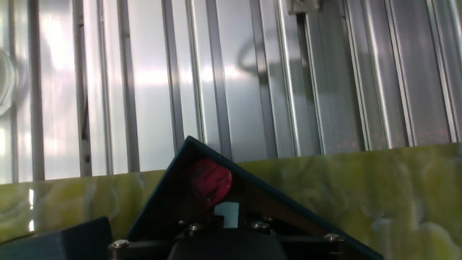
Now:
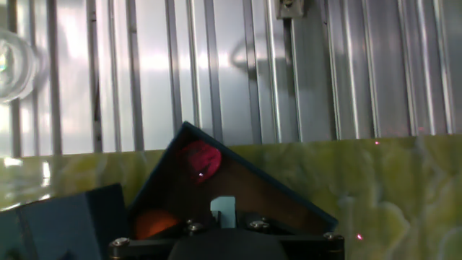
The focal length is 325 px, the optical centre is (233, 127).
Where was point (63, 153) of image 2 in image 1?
[46, 178]
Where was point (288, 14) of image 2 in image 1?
[302, 8]
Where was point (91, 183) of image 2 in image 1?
[78, 213]
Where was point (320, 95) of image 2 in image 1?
[343, 99]
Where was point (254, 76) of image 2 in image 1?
[265, 80]
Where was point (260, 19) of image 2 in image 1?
[269, 16]
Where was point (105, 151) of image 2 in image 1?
[94, 174]
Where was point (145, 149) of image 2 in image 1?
[141, 169]
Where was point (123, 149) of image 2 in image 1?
[115, 171]
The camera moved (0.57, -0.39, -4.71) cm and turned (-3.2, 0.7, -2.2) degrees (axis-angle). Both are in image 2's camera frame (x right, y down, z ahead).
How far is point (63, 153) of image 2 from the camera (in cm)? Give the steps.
Same point in image 1: (46, 178)
Lens distortion: small
With the camera's turn undone = (46, 178) rotated by (3.2, -0.7, 2.2) degrees = (40, 153)
Parallax in x = 40 - 63 = -23 px
Pixels from centre = 40 - 233 = -193 px
Depth = (focal length × move right - pixels from centre × move ahead) / parallax = (325 × 0.57 - (-193) × (-4.71)) / (-23) = (185.25 - 909.03) / (-23) = -723.78 / (-23) = 31.5 cm
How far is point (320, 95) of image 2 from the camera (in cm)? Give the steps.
Same point in image 1: (343, 99)
Lens distortion: small
With the camera's turn undone = (343, 99) rotated by (3.2, -0.7, 2.2) degrees = (341, 85)
Parallax in x = 341 - 320 = 21 px
Pixels from centre = 341 - 233 = 108 px
Depth = (focal length × move right - pixels from centre × move ahead) / parallax = (325 × 0.57 - 108 × (-4.71)) / 21 = (185.25 - (-508.68)) / 21 = 693.93 / 21 = 33.0 cm
